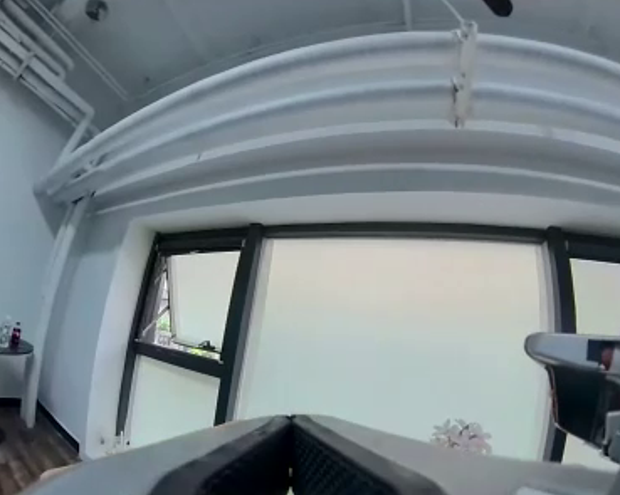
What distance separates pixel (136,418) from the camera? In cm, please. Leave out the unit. 132.9
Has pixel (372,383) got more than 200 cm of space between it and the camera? no
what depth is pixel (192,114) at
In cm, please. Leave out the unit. 105.9
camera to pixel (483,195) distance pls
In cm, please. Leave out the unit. 98.8
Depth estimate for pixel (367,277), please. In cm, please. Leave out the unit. 133.3
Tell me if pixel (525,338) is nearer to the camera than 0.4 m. no
